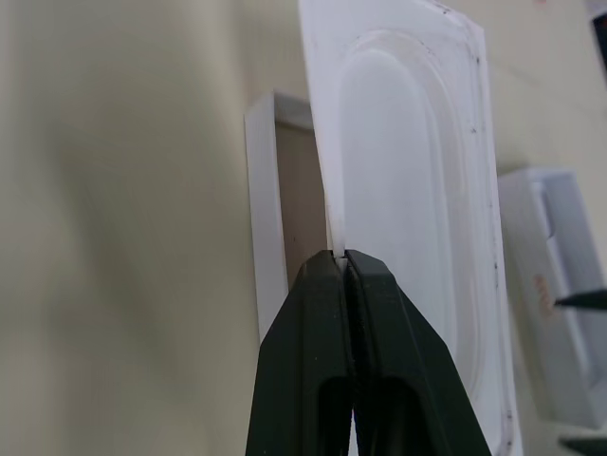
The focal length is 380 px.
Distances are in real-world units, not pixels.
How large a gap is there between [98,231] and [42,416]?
0.191 feet

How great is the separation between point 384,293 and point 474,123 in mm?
120

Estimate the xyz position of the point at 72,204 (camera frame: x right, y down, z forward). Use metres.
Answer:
(-0.078, -0.008, 0.125)

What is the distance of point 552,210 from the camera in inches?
12.34

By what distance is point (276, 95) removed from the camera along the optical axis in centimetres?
17.1

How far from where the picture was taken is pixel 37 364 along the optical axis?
0.111m

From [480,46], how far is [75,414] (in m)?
0.214

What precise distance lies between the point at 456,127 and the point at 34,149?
159mm

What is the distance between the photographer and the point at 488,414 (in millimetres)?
148

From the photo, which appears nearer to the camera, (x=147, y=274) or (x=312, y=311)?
(x=312, y=311)

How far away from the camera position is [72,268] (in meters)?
0.121

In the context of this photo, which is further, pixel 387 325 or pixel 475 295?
pixel 475 295

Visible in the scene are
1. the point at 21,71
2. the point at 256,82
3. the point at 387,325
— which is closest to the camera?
the point at 387,325

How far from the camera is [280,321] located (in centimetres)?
6.9

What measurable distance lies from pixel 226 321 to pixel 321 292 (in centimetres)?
8.5

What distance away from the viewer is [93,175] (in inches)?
5.14

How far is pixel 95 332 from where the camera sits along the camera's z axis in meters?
0.121

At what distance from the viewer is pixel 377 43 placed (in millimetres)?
141

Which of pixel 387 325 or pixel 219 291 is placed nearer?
pixel 387 325

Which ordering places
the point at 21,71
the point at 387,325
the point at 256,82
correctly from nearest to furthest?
1. the point at 387,325
2. the point at 21,71
3. the point at 256,82

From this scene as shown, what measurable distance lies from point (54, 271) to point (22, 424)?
0.146ft

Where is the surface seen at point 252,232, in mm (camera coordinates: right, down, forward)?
(-22, 1, 162)

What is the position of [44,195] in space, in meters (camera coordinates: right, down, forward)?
(-0.085, -0.011, 0.121)
